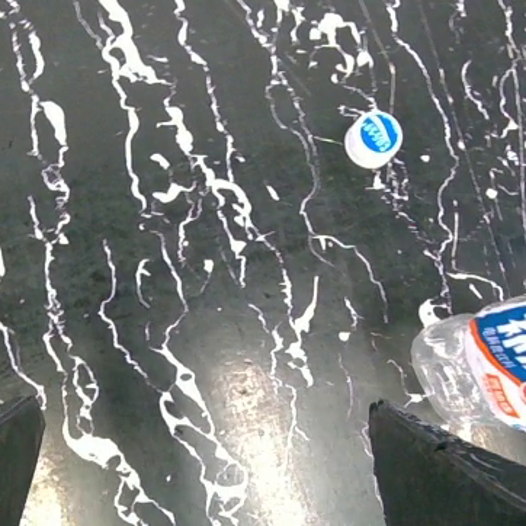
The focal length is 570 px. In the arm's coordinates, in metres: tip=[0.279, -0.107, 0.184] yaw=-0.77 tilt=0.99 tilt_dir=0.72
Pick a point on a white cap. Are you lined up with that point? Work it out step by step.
White cap: at (375, 135)
Where the gripper would land, going straight down: (163, 407)
Gap right in the picture ≈ 0.121 m
Gap up in the picture ≈ 0.162 m
Picture right, in the arm's axes = (cos(yaw), sin(yaw)) = (cos(-0.77), sin(-0.77)) = (0.718, -0.696)
Picture up, in the arm's axes = (-sin(yaw), cos(yaw)) = (0.696, 0.718)
Move = gap right × picture right + gap up × picture up = 0.121 × (0.718, -0.696) + 0.162 × (0.696, 0.718) = (0.200, 0.032) m
Target = tip + move = (0.279, -0.107) + (0.200, 0.032) = (0.479, -0.075) m
Length of the move = √(0.200² + 0.032²) = 0.203 m
Lined up (within 0.02 m)? 0.203 ≥ 0.02, so no
